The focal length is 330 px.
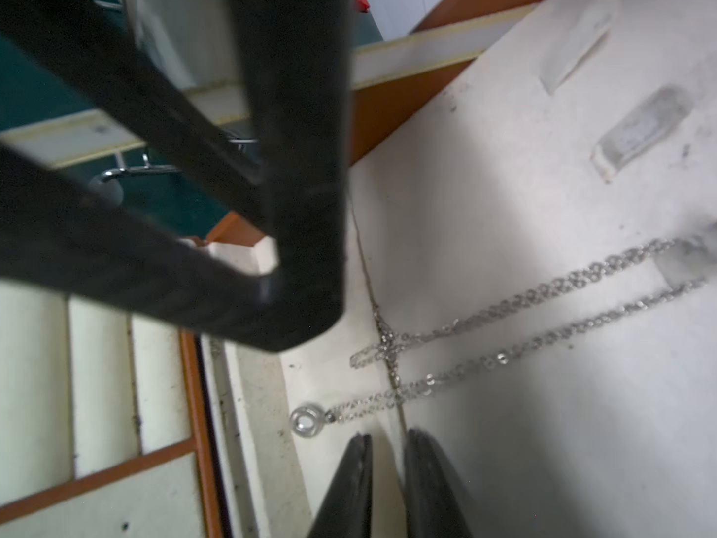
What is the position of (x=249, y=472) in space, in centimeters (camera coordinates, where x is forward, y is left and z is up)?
(11.8, 3.7, -6.6)

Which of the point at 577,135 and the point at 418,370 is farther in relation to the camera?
the point at 418,370

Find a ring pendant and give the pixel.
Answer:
(304,419)

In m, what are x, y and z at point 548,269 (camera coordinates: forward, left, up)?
(0.082, -0.049, 0.000)

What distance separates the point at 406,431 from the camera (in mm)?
102

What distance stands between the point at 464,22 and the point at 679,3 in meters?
0.05

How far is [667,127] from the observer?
2.68 inches

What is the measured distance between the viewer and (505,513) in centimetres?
8.4

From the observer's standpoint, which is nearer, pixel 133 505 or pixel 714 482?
pixel 714 482

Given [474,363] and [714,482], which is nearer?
[714,482]

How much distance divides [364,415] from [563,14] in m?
0.12

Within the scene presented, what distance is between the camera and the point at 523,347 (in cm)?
8.4

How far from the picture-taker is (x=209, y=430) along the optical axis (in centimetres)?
11.9

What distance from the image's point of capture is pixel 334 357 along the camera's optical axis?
0.401 ft

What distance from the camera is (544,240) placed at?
8.3 centimetres

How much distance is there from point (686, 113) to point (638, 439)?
67mm

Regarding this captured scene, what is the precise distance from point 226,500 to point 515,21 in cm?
16.2

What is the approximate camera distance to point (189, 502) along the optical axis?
4.25 inches
